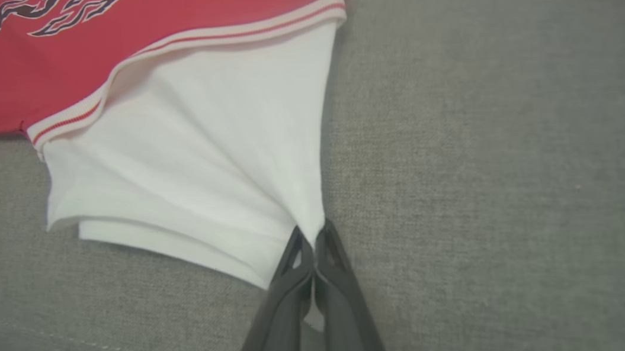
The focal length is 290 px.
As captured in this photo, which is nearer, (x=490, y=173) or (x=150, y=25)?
(x=490, y=173)

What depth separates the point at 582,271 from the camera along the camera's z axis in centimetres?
8.1

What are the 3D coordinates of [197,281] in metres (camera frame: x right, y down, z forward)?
(-0.041, 0.038, 0.104)

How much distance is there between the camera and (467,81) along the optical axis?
10.6cm

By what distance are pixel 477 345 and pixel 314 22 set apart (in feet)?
0.42

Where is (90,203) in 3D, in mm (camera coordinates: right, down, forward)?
(-88, 11, 112)

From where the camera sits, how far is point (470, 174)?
3.81 inches

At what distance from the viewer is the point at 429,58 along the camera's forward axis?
11.2 cm

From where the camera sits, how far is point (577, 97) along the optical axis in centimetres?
9.6

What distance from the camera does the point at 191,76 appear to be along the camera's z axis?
126 millimetres

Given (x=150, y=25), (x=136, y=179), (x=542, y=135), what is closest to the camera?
(x=542, y=135)

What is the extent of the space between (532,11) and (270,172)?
0.12 meters

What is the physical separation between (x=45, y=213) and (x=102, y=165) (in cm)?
3.8

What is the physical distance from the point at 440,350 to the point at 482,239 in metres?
0.04

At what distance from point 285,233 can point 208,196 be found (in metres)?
0.03

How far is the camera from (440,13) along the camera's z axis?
0.394 ft

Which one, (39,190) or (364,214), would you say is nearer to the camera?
(364,214)

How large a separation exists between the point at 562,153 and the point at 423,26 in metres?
0.07

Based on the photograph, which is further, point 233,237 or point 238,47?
point 238,47

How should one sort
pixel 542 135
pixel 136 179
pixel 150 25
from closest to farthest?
pixel 542 135 < pixel 136 179 < pixel 150 25

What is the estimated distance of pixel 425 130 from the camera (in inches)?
4.11

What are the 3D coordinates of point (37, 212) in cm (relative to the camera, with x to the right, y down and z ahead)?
(-12.6, 1.7, 12.8)

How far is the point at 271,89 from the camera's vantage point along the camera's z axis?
0.12m
